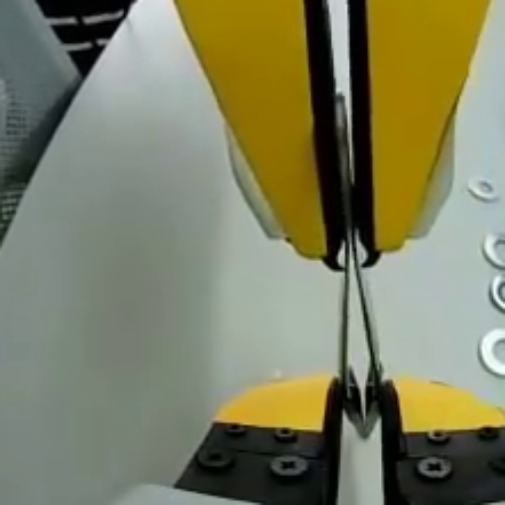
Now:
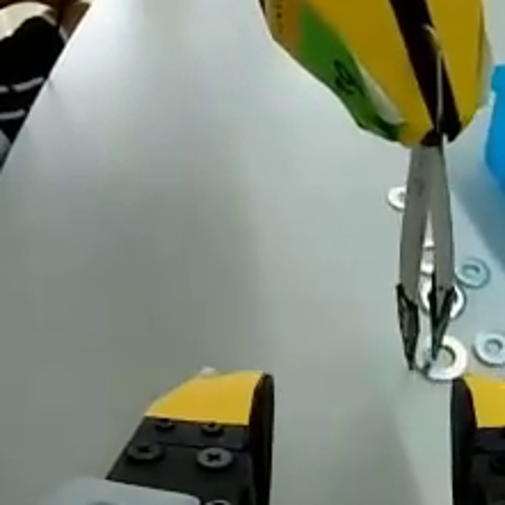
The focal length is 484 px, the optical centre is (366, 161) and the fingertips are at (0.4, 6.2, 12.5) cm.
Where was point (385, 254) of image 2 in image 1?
[463, 242]
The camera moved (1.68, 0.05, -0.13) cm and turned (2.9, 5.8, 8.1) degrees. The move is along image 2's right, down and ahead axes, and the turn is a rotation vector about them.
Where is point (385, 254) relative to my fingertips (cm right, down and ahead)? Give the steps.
Match in image 1: (463, 242)
Lens distortion: small
With the camera's turn undone = (463, 242) rotated by (-2.9, -5.8, -8.1) degrees = (426, 255)
Shift in x = 426 − 385 = 41 px
Pixels from centre = 426 − 366 = 60 px
Depth = (focal length × move right − pixels from centre × move ahead) / shift = (484 × 1.68 − 60 × (-0.13)) / 41 = (813.12 − (-7.8)) / 41 = 820.92 / 41 = 20.0 cm
Right of the camera = (x − centre x) × depth / focal length = (385 − 366) × 20.0 / 484 = 0.8 cm
Down from the camera = (y − centre y) × depth / focal length = (254 − 161) × 20.0 / 484 = 3.8 cm
From the fingertips = (right, down, depth) − fingertips = (0.8, 3.8, 20.0) − (0.4, 6.2, 12.5) = (0.4, -2.4, 7.5) cm
Between the fingers? no
